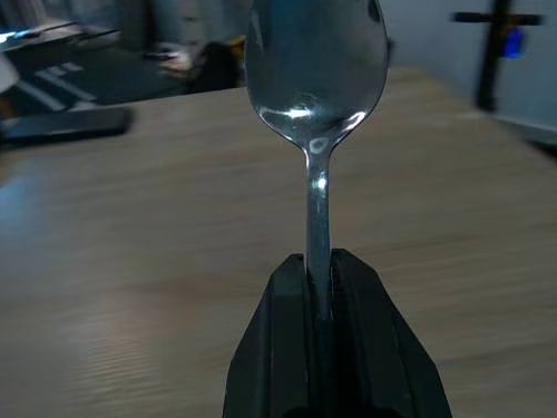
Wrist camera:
- What's the camera depth reading for pixel (111, 411) in centimeters? No need to be exact. Just the number.
= 22
- Of pixel (481, 249) and pixel (152, 402), which is a longer way from the camera?
= pixel (481, 249)
- Which is closer to where the photo was taken from, pixel (265, 8) or pixel (323, 270)?
= pixel (323, 270)
- the depth at pixel (191, 279) in centimeters? No need to be exact. Just the number.
= 29
- In this picture, how far from the camera is pixel (424, 239) in centimeters? No need to be exact. Just the number.
= 31
- dist pixel (111, 411) to pixel (481, 249) in centimeters? No need to be exact. Just the number.
= 23
